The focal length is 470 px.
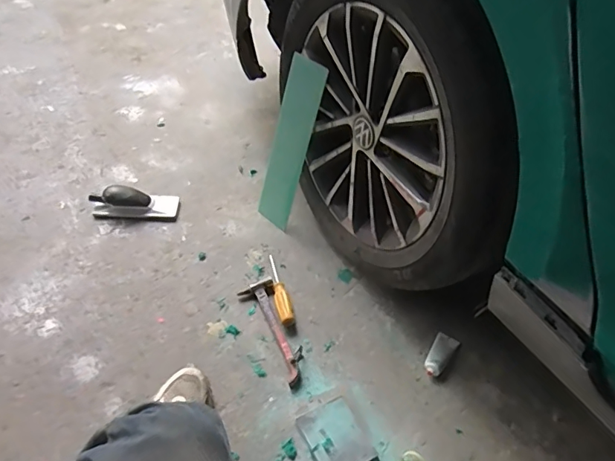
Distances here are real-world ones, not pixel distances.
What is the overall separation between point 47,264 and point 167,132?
52.7 cm

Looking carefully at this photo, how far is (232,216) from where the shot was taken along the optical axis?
45.94 inches

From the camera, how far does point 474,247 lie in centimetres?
72.9

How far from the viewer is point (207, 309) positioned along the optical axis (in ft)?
3.176

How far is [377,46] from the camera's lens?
2.517ft

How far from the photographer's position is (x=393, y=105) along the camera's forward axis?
786 mm

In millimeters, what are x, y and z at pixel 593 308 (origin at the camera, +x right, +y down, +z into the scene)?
(337, 93, 557)

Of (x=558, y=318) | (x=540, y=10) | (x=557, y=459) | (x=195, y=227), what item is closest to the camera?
(x=540, y=10)

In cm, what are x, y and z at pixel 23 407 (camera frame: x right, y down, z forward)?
(-49.5, 30.8, 82.0)

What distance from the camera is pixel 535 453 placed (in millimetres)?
808

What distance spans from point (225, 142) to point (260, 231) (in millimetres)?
362

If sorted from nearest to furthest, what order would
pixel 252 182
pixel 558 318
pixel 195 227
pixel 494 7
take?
pixel 494 7 → pixel 558 318 → pixel 195 227 → pixel 252 182

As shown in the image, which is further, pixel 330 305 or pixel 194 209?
pixel 194 209

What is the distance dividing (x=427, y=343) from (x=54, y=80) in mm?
1357

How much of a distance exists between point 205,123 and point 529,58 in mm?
1055

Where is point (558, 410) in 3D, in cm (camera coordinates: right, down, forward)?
(46.3, 33.1, 86.9)

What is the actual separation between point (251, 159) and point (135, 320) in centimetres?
55.6

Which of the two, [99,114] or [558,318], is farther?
[99,114]

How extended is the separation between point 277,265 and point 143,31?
1.211 metres

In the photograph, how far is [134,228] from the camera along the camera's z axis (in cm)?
109.7

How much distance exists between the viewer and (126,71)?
1543mm

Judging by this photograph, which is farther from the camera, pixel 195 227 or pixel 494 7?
pixel 195 227

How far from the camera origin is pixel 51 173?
3.887 feet
